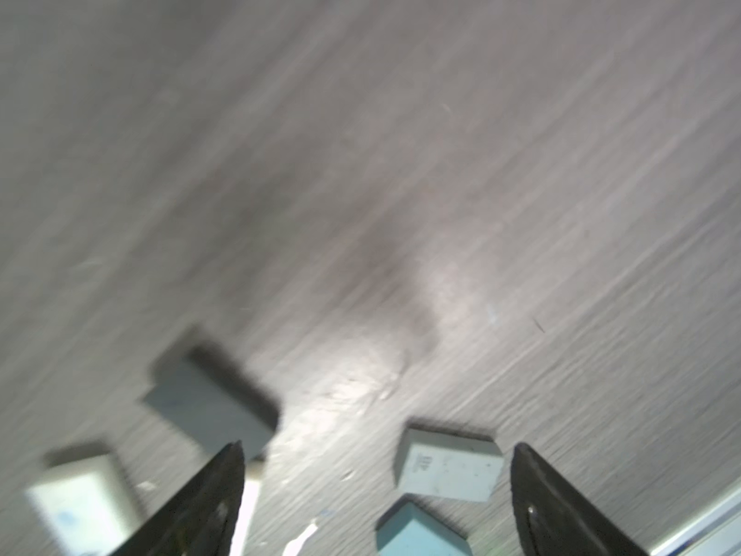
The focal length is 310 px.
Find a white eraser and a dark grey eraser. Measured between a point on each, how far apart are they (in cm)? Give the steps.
White eraser: pixel (446, 466), depth ≈ 13.6 cm
Dark grey eraser: pixel (211, 406), depth ≈ 11.9 cm
Difference across the image ≈ 9.8 cm
Depth difference = 13.6 − 11.9 = 1.7 cm
Straight-line distance = √(difference across the image² + depth difference²) = √(9.8² + 1.7²) = 9.9 cm
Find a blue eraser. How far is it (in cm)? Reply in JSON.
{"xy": [412, 531], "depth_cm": 14.7}
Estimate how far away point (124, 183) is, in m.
0.103
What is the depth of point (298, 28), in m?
0.097
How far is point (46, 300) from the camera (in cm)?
11.0
